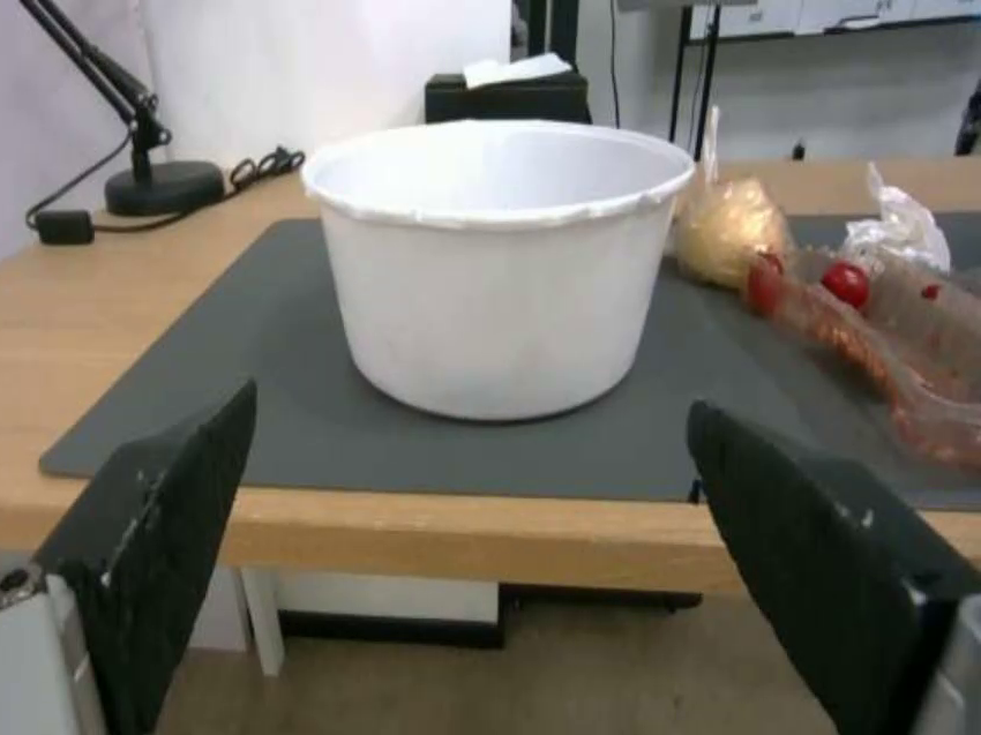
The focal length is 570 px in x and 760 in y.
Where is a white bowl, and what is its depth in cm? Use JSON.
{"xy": [494, 246], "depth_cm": 26.5}
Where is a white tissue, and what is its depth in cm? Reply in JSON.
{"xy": [906, 229], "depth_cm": 45.3}
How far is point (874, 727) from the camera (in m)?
0.080
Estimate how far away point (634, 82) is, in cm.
280.1
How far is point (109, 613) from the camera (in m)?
0.075
